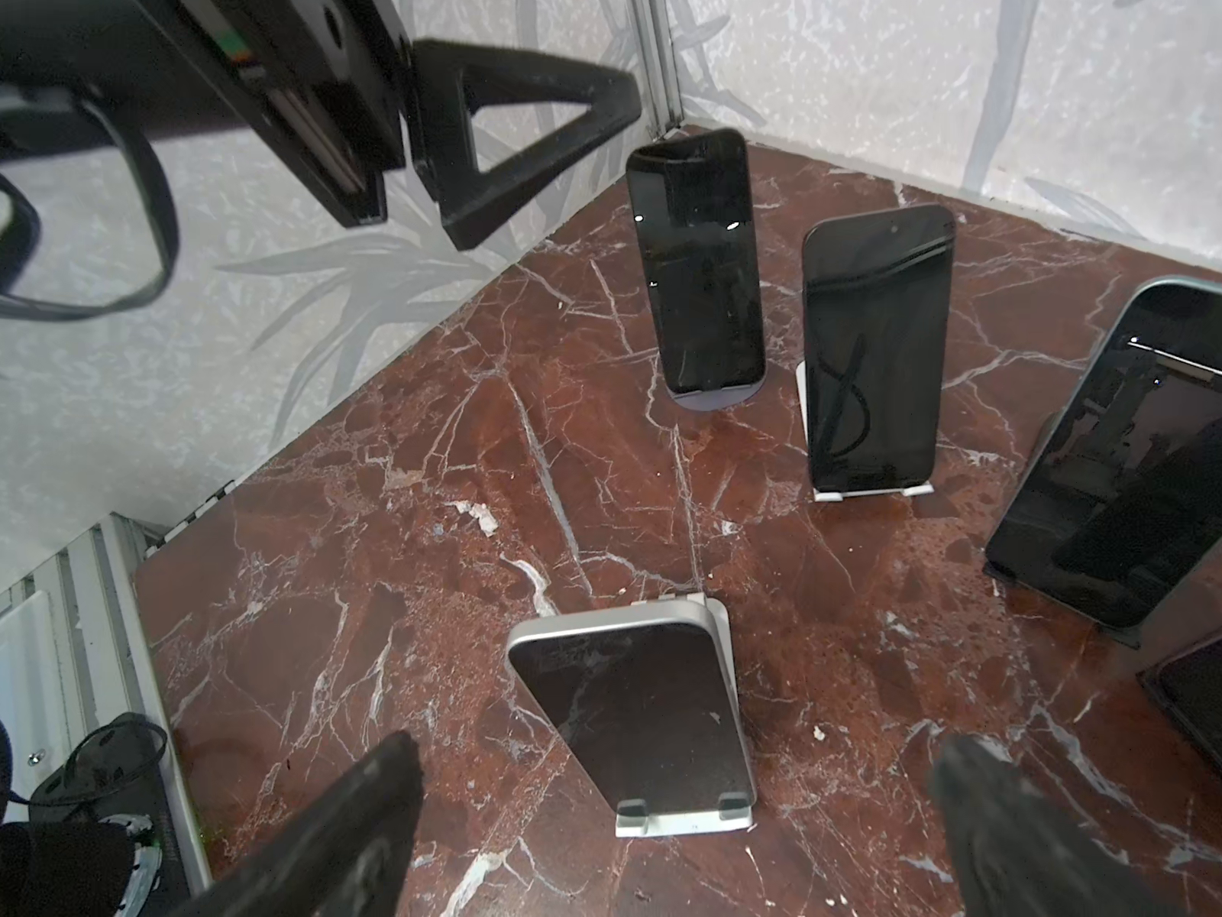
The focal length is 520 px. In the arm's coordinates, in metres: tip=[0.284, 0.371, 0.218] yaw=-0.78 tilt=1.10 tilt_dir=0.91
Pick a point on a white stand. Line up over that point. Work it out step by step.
White stand: pixel (920, 488)
Spot straight below the gripper: (754, 819)
Gap right in the image ≈ 0.115 m
Gap up in the image ≈ 0.153 m
Image right, in the arm's axes = (cos(yaw), sin(yaw)) = (cos(-0.78), sin(-0.78)) = (0.711, -0.703)
Image up, in the arm's axes = (-sin(yaw), cos(yaw)) = (0.703, 0.711)
Move = gap right × image right + gap up × image up = 0.115 × (0.711, -0.703) + 0.153 × (0.703, 0.711) = (0.189, 0.028) m
Target = tip + move = (0.284, 0.371) + (0.189, 0.028) = (0.473, 0.399) m
Distance to move = √(0.189² + 0.028²) = 0.191 m
Lined up to begin with (within 0.02 m)? 0.191 ≥ 0.02, so no
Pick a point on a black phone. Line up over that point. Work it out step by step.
Black phone: pixel (691, 173)
Spot straight below the gripper: (754, 819)
Gap right in the image ≈ 0.005 m (as if seen from straight overhead; perspective puts the point's pixel left of the landing spot)
Gap up in the image ≈ 0.288 m
Image right, in the arm's axes = (cos(yaw), sin(yaw)) = (cos(-0.78), sin(-0.78)) = (0.711, -0.703)
Image up, in the arm's axes = (-sin(yaw), cos(yaw)) = (0.703, 0.711)
Move = gap right × image right + gap up × image up = 0.005 × (0.711, -0.703) + 0.288 × (0.703, 0.711) = (0.206, 0.201) m
Target = tip + move = (0.284, 0.371) + (0.206, 0.201) = (0.490, 0.572) m
Distance to move = √(0.206² + 0.201²) = 0.288 m
Lined up to begin with (within 0.02 m)? 0.288 ≥ 0.02, so no
